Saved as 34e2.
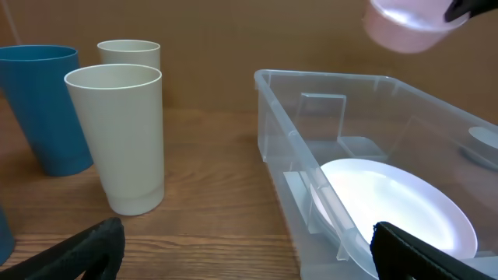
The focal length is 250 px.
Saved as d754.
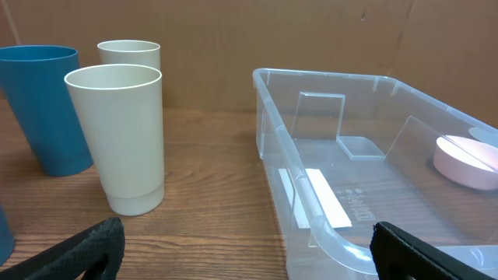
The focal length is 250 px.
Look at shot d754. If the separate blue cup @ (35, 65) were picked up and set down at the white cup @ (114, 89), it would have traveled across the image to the right.
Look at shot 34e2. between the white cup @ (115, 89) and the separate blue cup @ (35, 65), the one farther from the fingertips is the separate blue cup.
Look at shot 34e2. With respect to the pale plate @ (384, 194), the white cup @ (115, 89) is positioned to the left in the frame.
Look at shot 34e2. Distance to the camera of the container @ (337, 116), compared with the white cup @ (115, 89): farther.
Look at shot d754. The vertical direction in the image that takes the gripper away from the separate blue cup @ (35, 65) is down.
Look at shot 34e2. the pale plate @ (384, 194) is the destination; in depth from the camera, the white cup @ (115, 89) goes farther
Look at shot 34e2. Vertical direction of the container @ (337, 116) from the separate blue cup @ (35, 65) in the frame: down
